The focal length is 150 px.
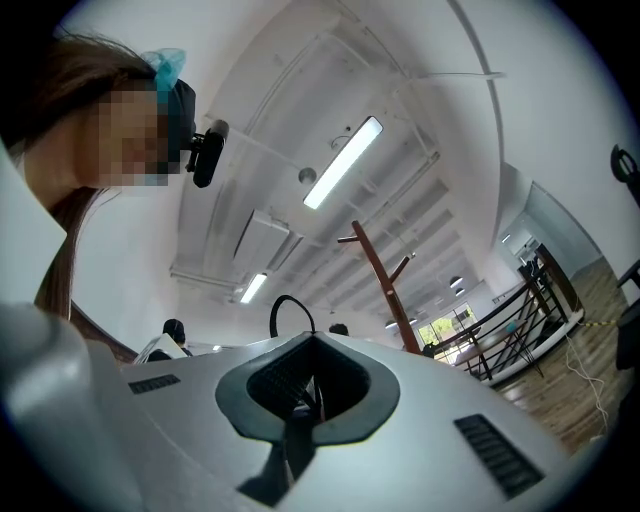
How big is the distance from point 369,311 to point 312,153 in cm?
608.6

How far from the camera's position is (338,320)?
5184mm

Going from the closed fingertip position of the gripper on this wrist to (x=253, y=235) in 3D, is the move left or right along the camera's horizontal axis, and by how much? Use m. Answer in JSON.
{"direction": "left", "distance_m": 0.787}

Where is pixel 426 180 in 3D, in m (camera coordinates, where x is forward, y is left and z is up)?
(2.393, -2.090, 1.479)

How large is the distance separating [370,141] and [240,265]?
2236 mm

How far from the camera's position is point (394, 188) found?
2.325 meters

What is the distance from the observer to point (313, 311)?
15.985 feet

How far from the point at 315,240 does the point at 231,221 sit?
1.489 metres

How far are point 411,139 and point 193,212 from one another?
128.55 inches

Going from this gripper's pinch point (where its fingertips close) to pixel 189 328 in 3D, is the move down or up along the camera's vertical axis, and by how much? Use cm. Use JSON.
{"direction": "down", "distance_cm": 163.9}

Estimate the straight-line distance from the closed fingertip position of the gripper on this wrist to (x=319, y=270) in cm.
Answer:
334.6

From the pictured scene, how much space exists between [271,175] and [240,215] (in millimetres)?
739

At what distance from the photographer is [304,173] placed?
1.400m

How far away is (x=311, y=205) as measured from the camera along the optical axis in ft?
5.559

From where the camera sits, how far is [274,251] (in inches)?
79.09

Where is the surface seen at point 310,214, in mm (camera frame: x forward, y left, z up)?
(2372, 137, 674)

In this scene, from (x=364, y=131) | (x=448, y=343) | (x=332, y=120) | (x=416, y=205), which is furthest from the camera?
(x=416, y=205)

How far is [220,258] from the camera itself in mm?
2451

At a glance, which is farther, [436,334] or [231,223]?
[436,334]

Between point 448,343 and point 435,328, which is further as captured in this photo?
point 435,328

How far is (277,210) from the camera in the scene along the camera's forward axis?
2.128m

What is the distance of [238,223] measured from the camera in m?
2.088

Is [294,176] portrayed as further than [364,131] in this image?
Yes

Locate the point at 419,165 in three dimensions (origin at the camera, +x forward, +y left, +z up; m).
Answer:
(2.037, -1.687, 1.529)

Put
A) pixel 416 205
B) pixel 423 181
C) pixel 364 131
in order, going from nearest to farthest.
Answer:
pixel 364 131 < pixel 423 181 < pixel 416 205

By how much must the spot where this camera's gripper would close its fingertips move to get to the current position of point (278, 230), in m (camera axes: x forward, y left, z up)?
(1.673, 0.484, 0.367)

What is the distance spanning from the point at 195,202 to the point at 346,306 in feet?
17.560
